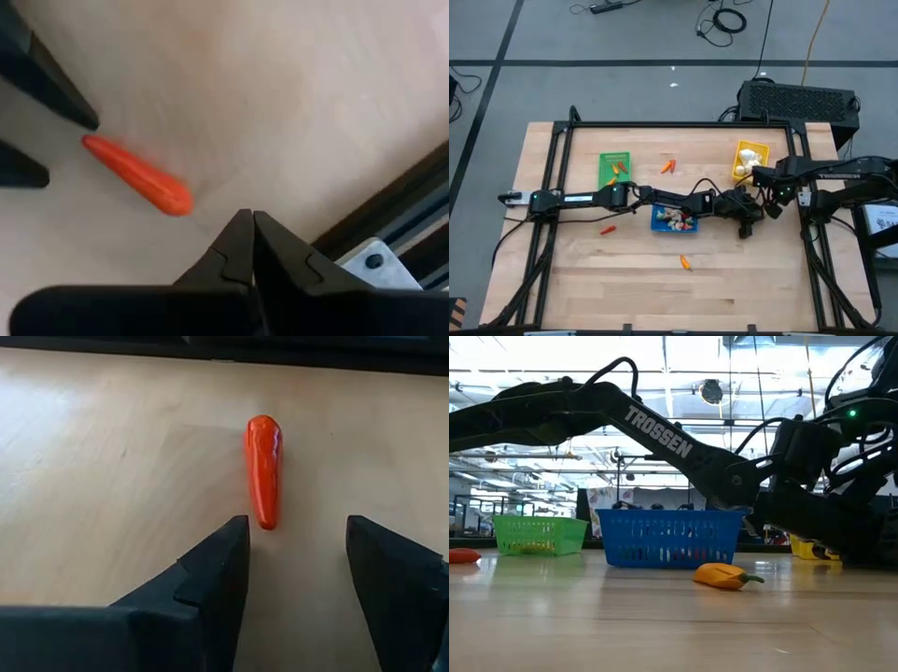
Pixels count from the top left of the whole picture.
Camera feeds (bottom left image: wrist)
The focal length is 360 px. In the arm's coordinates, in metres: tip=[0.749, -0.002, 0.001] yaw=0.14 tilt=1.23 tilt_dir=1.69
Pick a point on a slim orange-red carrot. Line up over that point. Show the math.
Slim orange-red carrot: at (264, 484)
Where the gripper would land: (299, 538)
Offset right in the picture ~ -0.012 m
Offset up in the picture ~ 0.004 m
Picture right, in the arm's axes = (cos(yaw), sin(yaw)) = (cos(0.14), sin(0.14)) = (0.990, 0.140)
Picture up, in the arm's axes = (-sin(yaw), cos(yaw)) = (-0.140, 0.990)
Move = offset right * picture right + offset up * picture up = -0.012 * (0.990, 0.140) + 0.004 * (-0.140, 0.990) = (-0.012, 0.002) m
Target = tip + move = (0.749, -0.002) + (-0.012, 0.002) = (0.737, 0.000) m
Length of the move = sqrt((-0.012)**2 + 0.002**2) = 0.012 m
Lined up before the move (within 0.02 m)? 0.012 < 0.02, so yes
